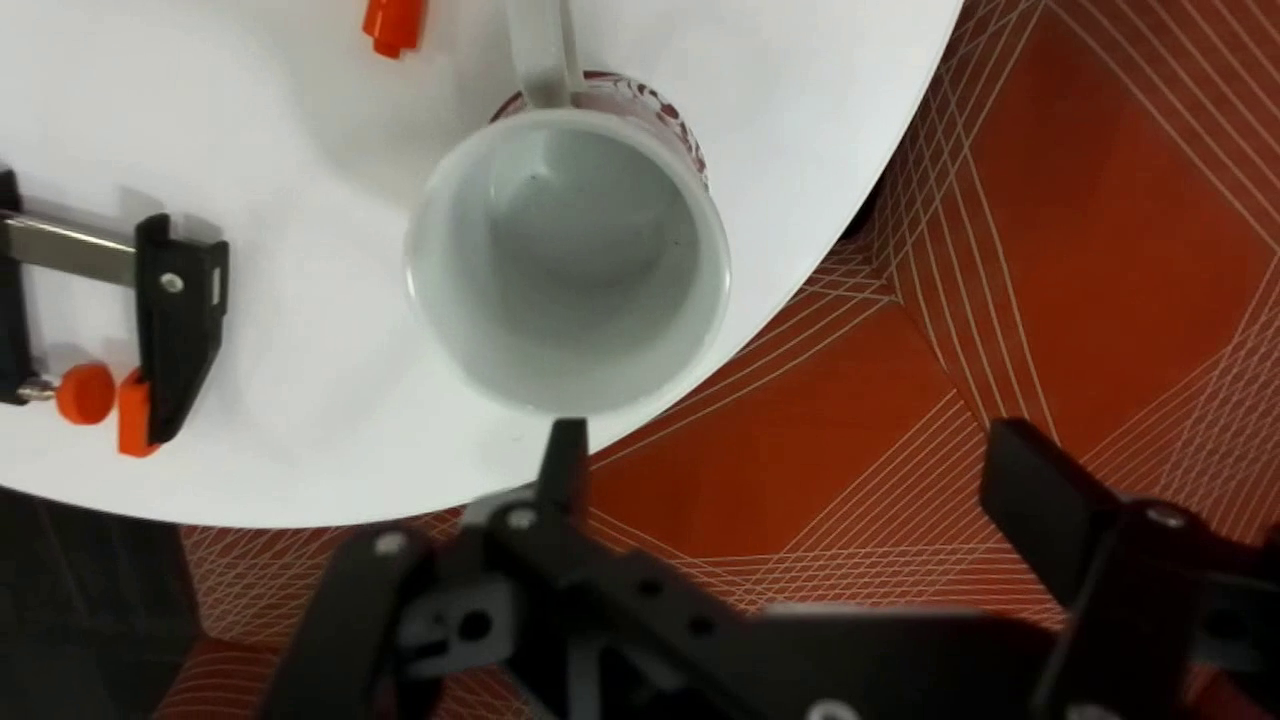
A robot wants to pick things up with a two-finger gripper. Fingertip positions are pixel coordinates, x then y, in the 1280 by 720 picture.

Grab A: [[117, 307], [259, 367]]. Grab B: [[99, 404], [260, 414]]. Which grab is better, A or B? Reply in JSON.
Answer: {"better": "A", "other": "blocked"}

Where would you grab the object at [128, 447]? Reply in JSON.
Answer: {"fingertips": [[130, 317], [252, 351]]}

